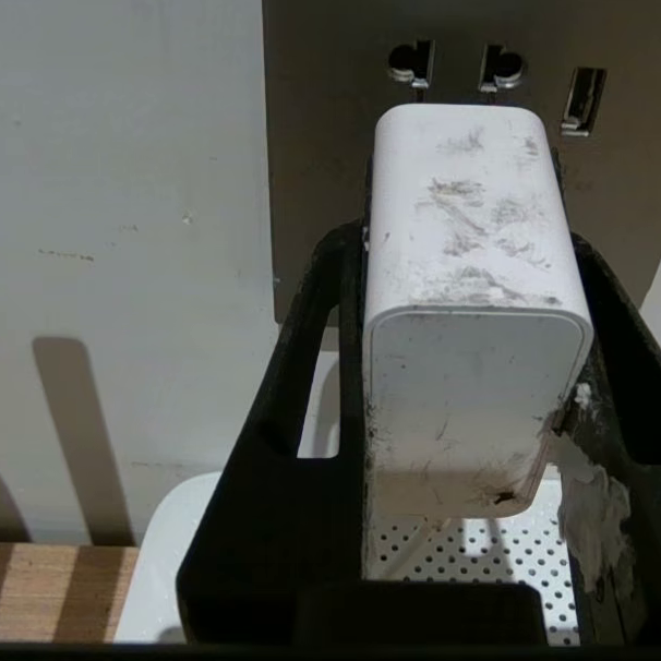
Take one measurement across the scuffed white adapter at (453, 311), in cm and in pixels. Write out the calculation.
Physical span ~ 2.8 cm
Endpoints: (364, 311), (588, 311)
Apparent span = 588 - 364 = 224 px
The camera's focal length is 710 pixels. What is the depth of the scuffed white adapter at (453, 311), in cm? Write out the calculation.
Depth = focal length * physical span / apparent span = 710 * 2.8 / 224 = 8.9 cm
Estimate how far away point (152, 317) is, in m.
0.17
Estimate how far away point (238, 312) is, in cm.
17.4
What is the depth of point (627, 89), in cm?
13.1
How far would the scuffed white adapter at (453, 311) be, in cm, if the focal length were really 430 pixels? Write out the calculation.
Depth = focal length * physical span / apparent span = 430 * 2.8 / 224 = 5.4 cm
